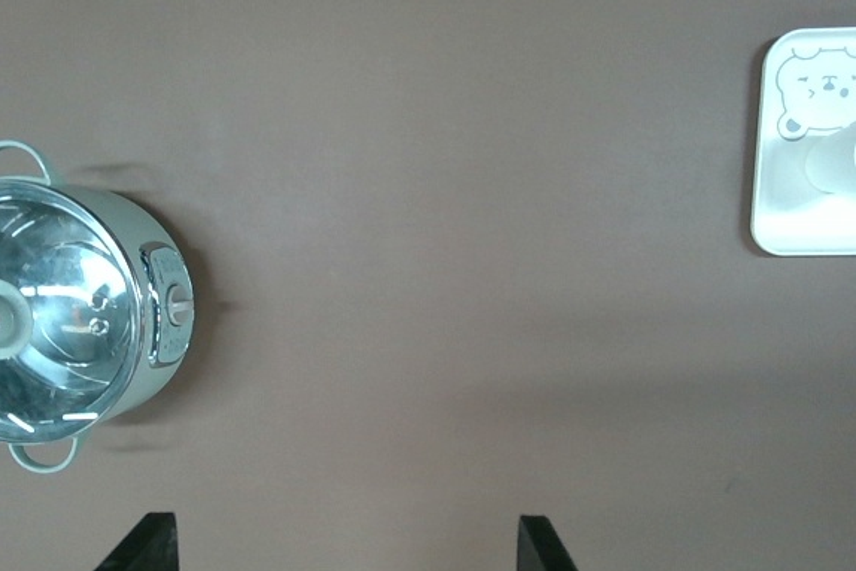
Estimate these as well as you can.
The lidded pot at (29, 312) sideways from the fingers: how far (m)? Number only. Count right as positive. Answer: -0.294
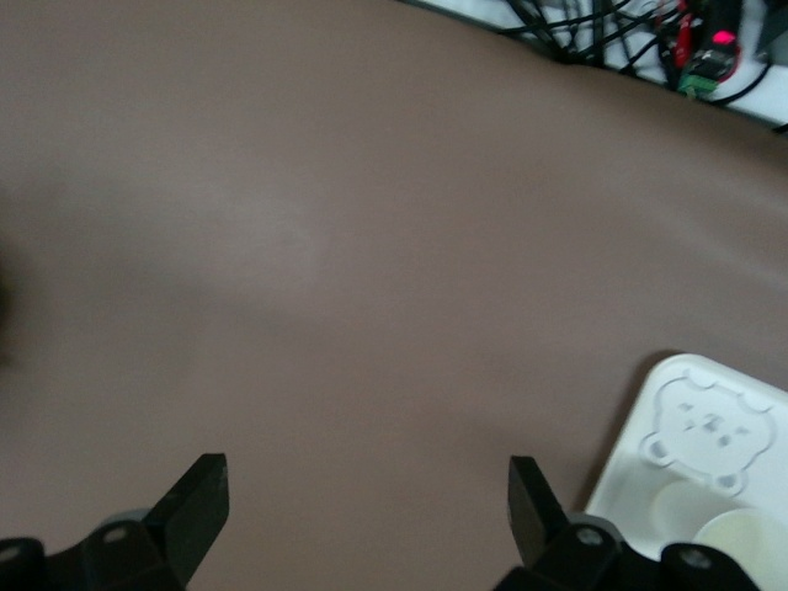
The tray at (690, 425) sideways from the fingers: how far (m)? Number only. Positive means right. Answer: 0.261
